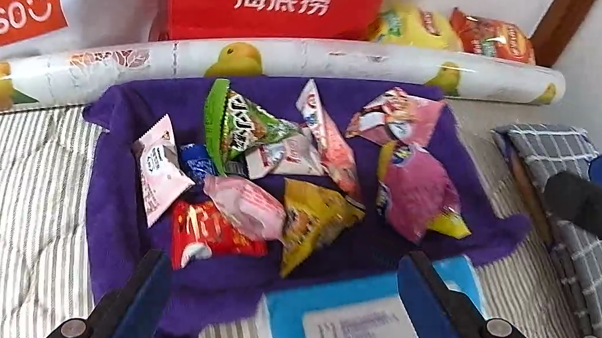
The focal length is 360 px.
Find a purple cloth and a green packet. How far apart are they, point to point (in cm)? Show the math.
Purple cloth: pixel (222, 289), depth ≈ 23.3 cm
Green packet: pixel (238, 123), depth ≈ 26.8 cm
Gap in the image plane ≈ 11.7 cm
Depth gap = 26.8 - 23.3 = 3.5 cm
Straight-line distance = √(gap in the image plane² + depth gap²) = √(11.7² + 3.5²) = 12.2 cm
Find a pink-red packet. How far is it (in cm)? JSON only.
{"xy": [400, 116], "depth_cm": 30.9}
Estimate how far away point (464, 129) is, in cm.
41.6
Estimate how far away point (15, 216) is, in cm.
24.1
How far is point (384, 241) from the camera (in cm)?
29.1
